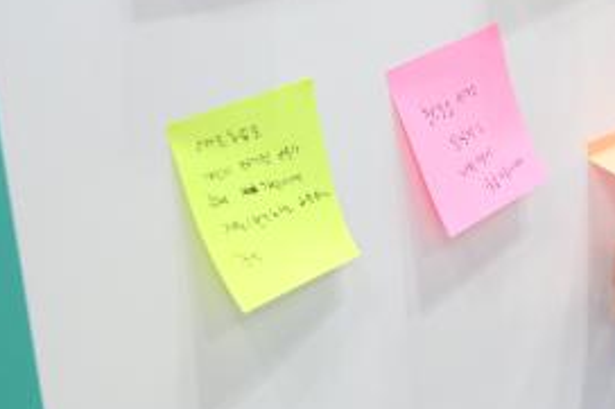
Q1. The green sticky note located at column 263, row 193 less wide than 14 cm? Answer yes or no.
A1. yes

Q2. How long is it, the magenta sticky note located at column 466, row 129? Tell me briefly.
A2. Roughly 7.4 cm at its longest.

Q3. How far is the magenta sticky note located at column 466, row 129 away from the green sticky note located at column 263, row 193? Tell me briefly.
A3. Roughly 10.7 cm in a straight line.

